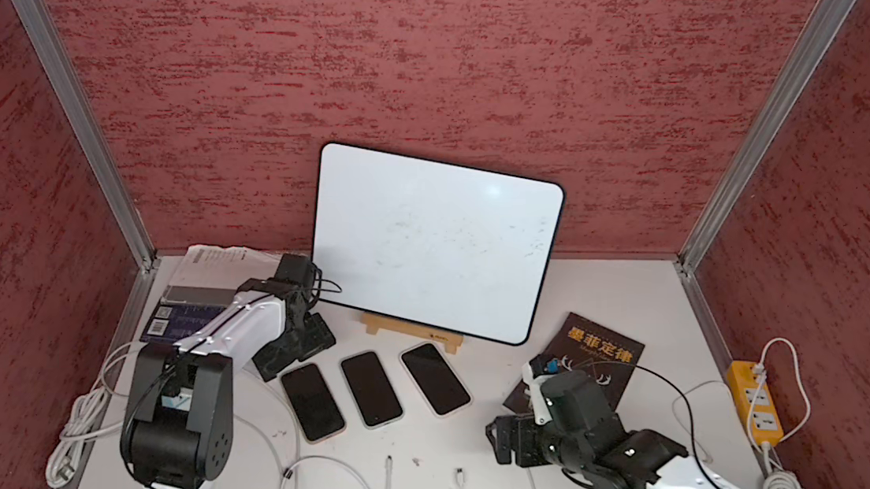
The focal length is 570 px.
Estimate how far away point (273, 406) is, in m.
0.995
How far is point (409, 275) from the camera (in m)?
1.005
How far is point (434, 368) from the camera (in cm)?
104.3
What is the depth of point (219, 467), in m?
0.575
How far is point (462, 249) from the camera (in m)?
0.981
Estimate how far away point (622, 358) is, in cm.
103.7
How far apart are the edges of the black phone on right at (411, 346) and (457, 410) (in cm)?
15.0
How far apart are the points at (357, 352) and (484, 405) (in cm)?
25.4
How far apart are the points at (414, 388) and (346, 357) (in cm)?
14.1
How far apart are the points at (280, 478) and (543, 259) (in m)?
0.558
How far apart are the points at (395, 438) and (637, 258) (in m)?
0.703
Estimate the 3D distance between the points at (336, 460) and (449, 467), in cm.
18.4
